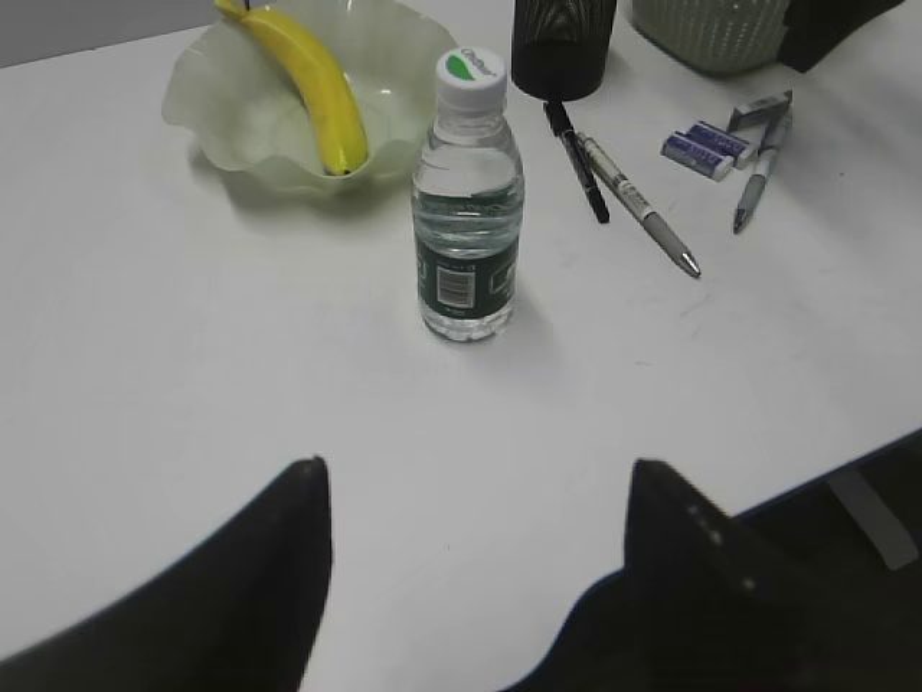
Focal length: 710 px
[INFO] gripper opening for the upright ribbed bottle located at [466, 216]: 5.6 centimetres
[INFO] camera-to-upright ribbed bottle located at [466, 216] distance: 34.7 centimetres
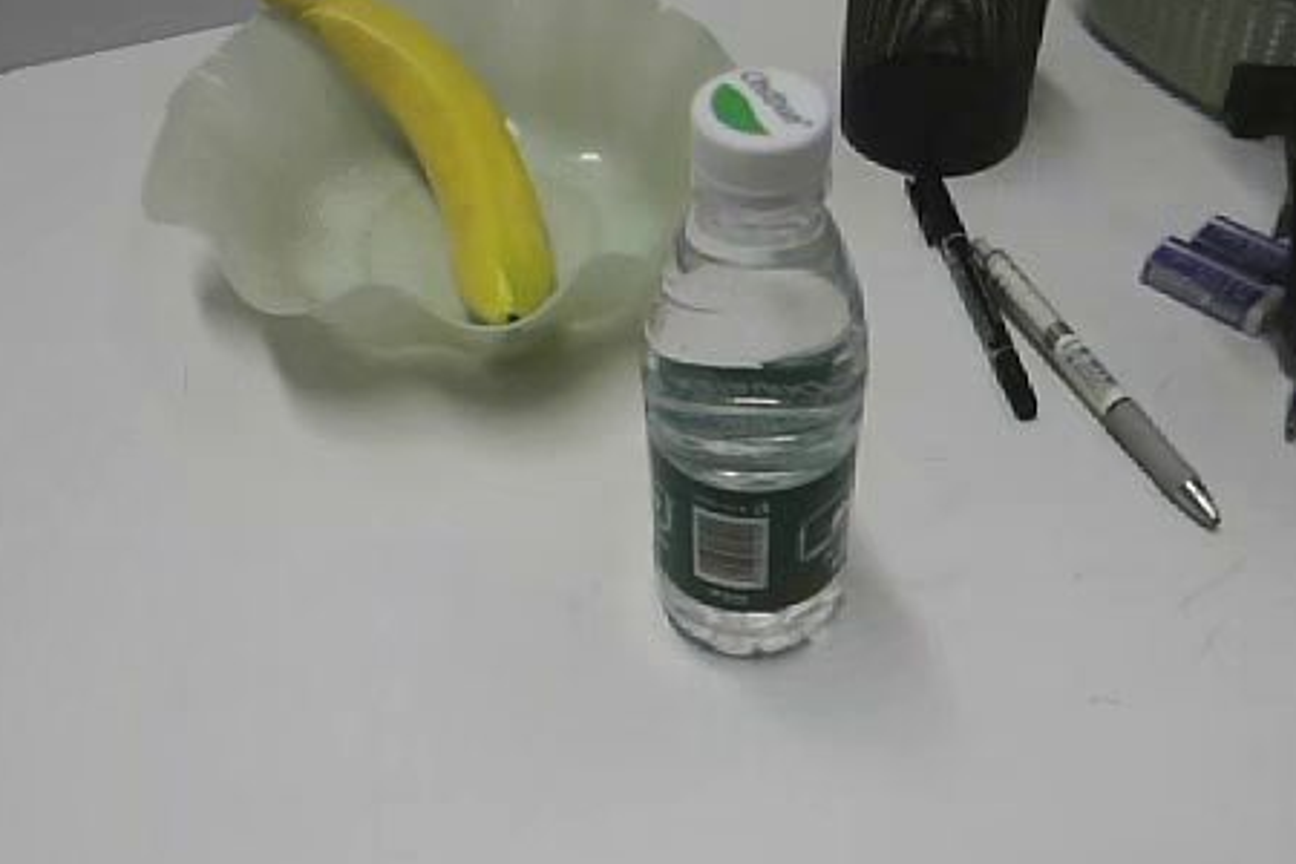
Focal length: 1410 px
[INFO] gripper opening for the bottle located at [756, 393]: 5.6 centimetres
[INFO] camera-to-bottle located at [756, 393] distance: 34.4 centimetres
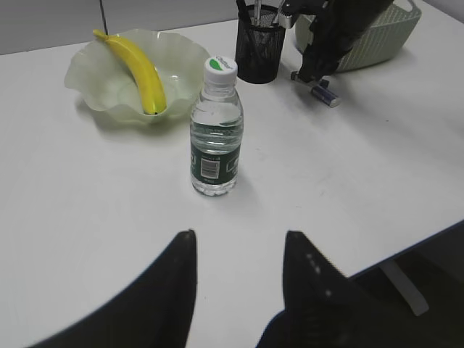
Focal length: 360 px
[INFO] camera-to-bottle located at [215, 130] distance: 35.8 centimetres
